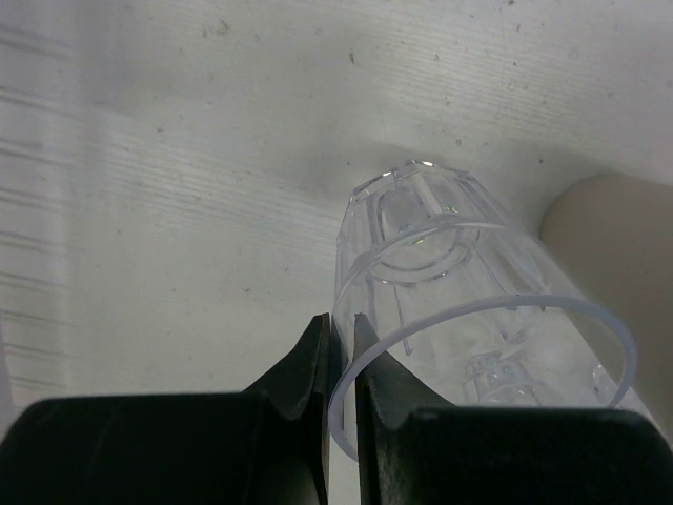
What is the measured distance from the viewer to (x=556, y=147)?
8.02 inches

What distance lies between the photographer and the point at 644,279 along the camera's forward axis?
138 millimetres

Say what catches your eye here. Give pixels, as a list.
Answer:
- clear glass [420,273]

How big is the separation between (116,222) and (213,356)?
0.10 meters

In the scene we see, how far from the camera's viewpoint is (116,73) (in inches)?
7.47

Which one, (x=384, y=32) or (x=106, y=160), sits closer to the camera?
(x=384, y=32)

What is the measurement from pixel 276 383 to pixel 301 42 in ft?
0.52

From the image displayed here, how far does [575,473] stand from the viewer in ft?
0.10

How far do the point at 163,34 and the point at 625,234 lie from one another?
21.2 cm

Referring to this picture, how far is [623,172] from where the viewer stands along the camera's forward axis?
0.684 ft

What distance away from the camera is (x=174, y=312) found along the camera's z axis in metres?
0.25

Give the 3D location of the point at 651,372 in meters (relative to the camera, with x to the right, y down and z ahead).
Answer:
(0.096, 0.036, 0.128)

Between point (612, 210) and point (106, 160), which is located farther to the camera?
point (106, 160)

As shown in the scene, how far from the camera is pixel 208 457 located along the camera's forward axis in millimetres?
31

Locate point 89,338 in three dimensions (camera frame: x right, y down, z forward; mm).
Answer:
(-159, 49, 255)

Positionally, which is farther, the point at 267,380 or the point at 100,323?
the point at 100,323

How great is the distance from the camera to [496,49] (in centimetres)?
18.5

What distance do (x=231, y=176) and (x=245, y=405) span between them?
189 mm
